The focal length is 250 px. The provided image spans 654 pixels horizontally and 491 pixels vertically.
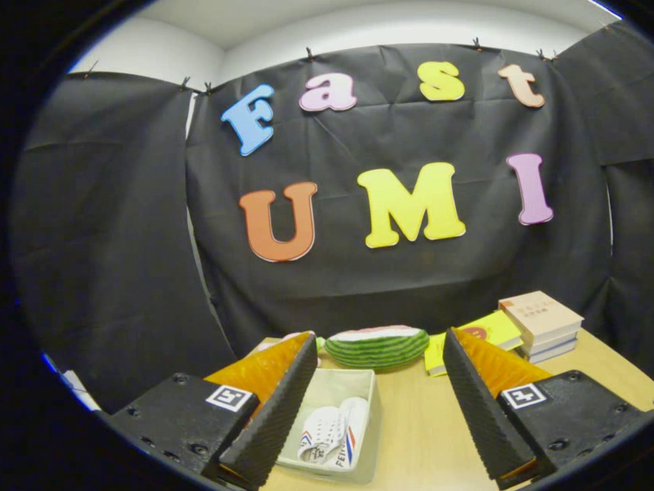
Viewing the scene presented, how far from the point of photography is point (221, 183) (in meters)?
0.999

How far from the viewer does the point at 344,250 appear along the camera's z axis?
34.60 inches

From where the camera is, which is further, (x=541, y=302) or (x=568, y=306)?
(x=568, y=306)

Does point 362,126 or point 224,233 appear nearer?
point 362,126

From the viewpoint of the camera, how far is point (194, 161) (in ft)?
3.244

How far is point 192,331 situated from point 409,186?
112.6 centimetres

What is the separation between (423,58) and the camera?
727 millimetres

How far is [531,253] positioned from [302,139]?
1.036 m

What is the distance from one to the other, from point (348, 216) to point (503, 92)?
92.1cm

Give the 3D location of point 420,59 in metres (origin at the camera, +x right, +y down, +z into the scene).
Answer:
(0.352, -0.948, 0.730)

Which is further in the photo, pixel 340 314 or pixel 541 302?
pixel 340 314

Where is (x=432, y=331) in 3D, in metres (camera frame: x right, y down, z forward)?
(0.379, 0.377, 0.821)

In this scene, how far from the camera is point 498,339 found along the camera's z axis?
48.6 cm

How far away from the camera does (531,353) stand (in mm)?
402

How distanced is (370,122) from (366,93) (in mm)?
173

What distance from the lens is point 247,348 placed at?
105.0 cm

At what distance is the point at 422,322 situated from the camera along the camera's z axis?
32.50 inches
